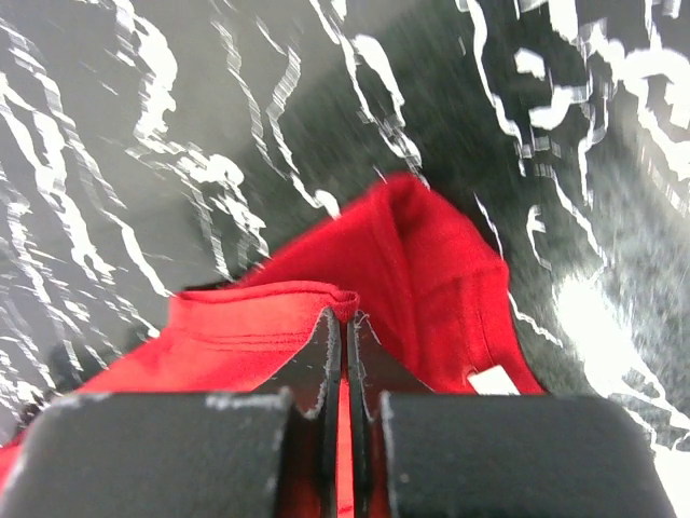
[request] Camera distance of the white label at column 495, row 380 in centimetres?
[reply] 21.0 centimeters
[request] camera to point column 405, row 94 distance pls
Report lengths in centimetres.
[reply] 19.1 centimeters
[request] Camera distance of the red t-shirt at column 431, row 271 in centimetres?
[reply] 19.9 centimeters
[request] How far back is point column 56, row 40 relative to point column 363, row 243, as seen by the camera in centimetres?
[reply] 5.2 centimeters
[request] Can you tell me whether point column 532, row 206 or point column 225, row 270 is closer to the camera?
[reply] point column 532, row 206
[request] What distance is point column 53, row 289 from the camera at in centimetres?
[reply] 32.7 centimeters
